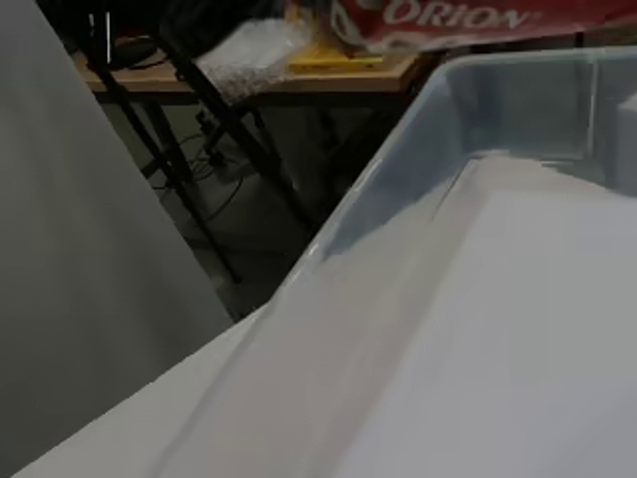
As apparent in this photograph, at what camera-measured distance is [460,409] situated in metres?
0.290

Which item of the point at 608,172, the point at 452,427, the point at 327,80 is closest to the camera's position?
the point at 452,427

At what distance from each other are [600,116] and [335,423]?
25.2 centimetres

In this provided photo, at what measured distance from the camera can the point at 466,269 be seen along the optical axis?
14.24 inches

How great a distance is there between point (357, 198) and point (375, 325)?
0.074 meters

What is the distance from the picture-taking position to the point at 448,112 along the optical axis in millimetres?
417

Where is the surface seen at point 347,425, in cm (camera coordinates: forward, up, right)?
(30.2, -9.3, 1.3)

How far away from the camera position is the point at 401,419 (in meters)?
0.295

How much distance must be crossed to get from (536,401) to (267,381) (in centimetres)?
12.5

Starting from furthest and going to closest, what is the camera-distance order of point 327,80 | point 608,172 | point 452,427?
point 327,80 > point 608,172 > point 452,427

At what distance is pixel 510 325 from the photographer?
32.1 cm

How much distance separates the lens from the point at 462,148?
438mm

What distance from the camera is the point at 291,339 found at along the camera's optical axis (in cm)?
29.3

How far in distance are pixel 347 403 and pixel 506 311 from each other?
10.0 centimetres

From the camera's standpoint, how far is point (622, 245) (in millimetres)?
342

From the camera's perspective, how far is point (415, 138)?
38.3cm

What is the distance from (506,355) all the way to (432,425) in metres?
0.054

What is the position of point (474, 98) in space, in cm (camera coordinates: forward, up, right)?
(41.7, 9.7, 10.5)

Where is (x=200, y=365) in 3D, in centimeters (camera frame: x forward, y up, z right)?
(55.8, -11.7, -11.2)

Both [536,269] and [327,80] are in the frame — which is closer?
[536,269]

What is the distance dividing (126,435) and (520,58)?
16.89 inches
